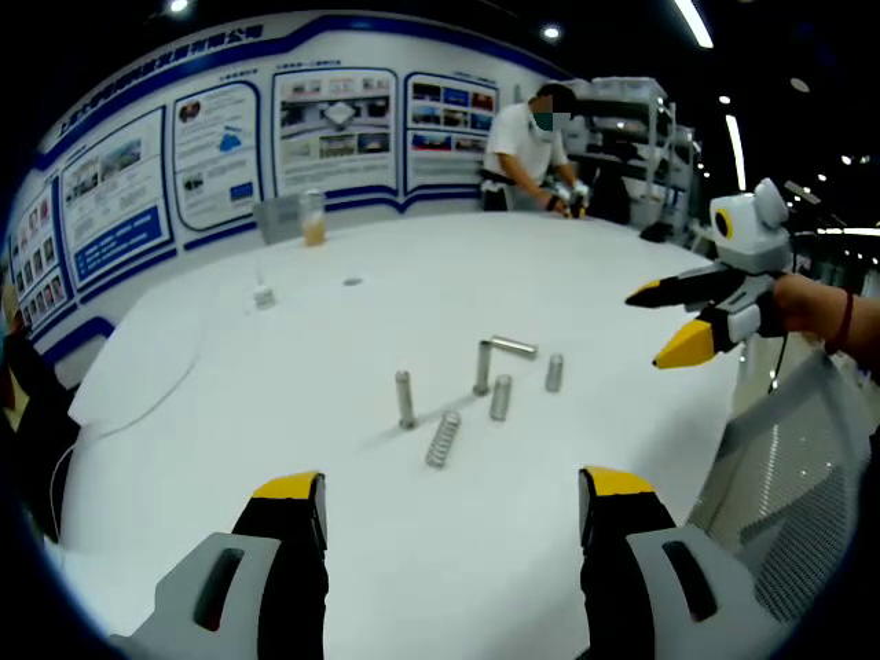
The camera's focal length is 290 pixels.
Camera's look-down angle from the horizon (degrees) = 31
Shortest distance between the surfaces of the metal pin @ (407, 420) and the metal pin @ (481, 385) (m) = 0.069
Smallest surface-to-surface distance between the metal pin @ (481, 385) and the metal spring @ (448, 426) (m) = 0.039
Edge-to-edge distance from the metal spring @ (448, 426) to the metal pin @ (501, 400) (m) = 0.030
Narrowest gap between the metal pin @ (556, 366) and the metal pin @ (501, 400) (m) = 0.042
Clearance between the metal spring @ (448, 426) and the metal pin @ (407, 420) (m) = 0.018
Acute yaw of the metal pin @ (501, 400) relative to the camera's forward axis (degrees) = 17
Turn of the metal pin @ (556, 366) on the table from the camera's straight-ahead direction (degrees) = 26
